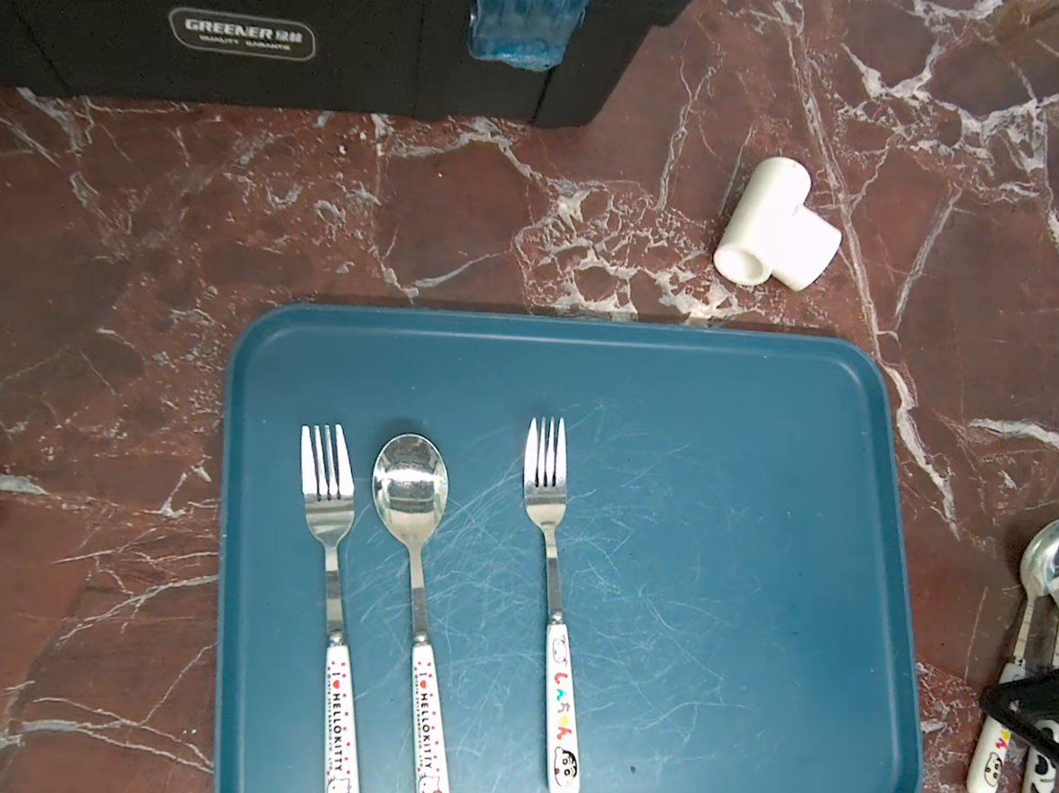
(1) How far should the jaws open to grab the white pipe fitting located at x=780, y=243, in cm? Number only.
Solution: 6.2
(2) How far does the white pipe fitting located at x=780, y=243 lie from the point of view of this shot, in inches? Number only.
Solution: 13.6
